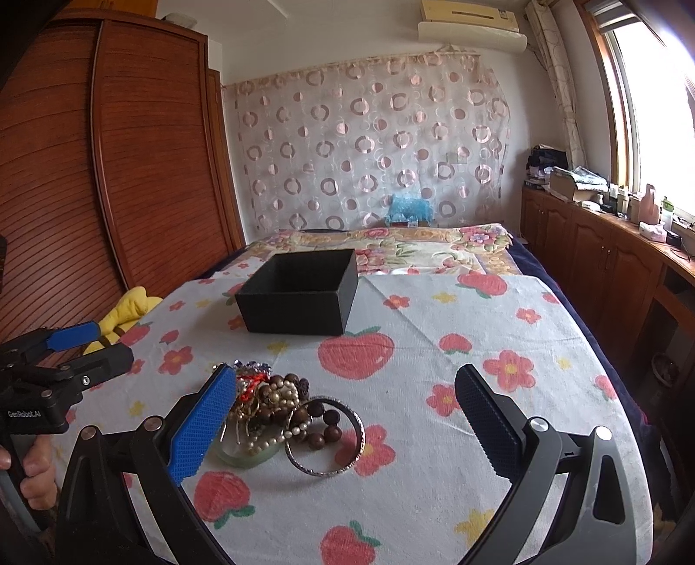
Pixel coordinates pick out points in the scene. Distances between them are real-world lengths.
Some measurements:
Query: how far is it the spot at (453, 100) to the spot at (273, 247)
Roughly is fine.
Result: 1.7 metres
Query: Work out how far the spot at (527, 244) is from the camera's viewpoint. Roughly is fine.
Result: 1.7 metres
Query: Which sits further from the lens, the spot at (371, 188) or the spot at (280, 415)?
Result: the spot at (371, 188)
Query: Is the spot at (462, 124) nearer the camera than the spot at (210, 97) is? Write 1 for yes and 0 for no.
Result: 0
Query: Tell me how far into the scene the spot at (273, 247) sits, measured from the camera. Roughly is fine.
Result: 1.4 metres
Query: i need the depth for the spot at (453, 100)
Roughly is fine.
Result: 1.5 metres
